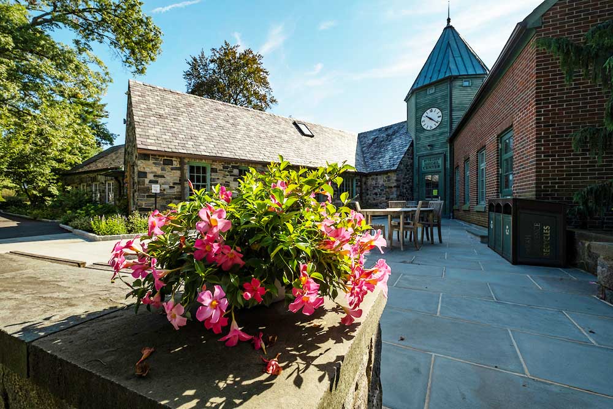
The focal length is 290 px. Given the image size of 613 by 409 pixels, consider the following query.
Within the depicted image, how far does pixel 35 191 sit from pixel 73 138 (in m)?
7.44

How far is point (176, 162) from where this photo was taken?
1048 cm

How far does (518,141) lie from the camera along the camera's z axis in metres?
6.09

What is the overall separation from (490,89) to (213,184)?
9624 millimetres

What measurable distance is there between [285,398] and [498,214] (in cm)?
618

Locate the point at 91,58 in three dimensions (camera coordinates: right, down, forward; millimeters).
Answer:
(-10092, -6853, 13570)

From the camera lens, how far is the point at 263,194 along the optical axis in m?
1.08

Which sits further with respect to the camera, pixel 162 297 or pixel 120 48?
pixel 120 48

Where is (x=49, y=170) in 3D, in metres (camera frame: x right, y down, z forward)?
(-14.01, -1.87, 15.74)

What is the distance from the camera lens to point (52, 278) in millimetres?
1577

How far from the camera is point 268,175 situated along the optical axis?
4.05 ft

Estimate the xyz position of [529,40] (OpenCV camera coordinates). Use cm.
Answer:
(428, -313, 553)

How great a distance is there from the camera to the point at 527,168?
18.4 ft

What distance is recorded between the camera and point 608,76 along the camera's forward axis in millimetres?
3951

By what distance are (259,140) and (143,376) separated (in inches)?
528

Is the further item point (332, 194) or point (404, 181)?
point (404, 181)

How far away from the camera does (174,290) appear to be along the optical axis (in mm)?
851

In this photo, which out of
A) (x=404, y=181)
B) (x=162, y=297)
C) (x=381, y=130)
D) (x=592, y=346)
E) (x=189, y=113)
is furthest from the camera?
(x=381, y=130)

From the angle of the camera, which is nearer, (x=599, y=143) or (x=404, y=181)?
(x=599, y=143)

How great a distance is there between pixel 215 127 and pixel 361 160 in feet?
31.3

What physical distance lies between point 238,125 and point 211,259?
13.6 metres

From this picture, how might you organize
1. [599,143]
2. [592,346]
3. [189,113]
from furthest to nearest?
[189,113] > [599,143] > [592,346]

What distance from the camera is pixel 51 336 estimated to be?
2.93 feet
